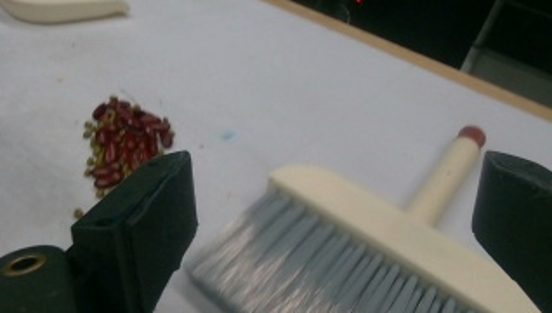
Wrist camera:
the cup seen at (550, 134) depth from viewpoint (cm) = not in view
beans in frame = yes
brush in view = yes
